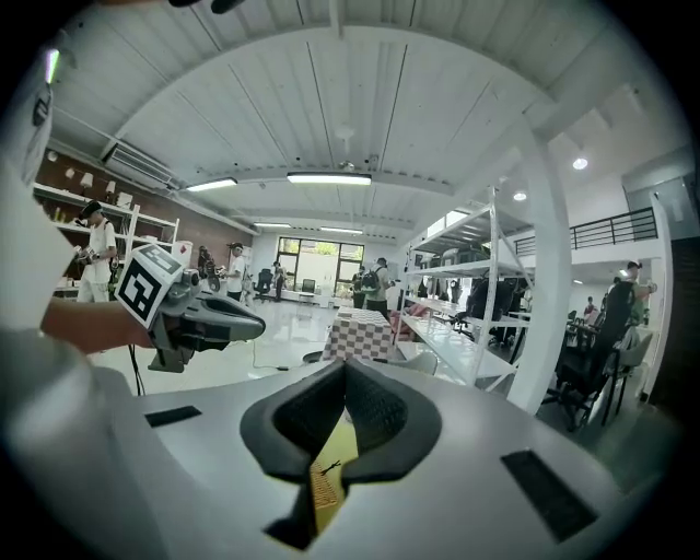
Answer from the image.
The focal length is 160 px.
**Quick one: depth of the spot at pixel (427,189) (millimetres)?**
~2278 millimetres

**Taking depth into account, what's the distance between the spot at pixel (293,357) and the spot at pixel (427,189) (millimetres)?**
~3230 millimetres

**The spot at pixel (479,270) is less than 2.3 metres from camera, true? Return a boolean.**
true

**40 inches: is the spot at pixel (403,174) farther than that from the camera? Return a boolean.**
true

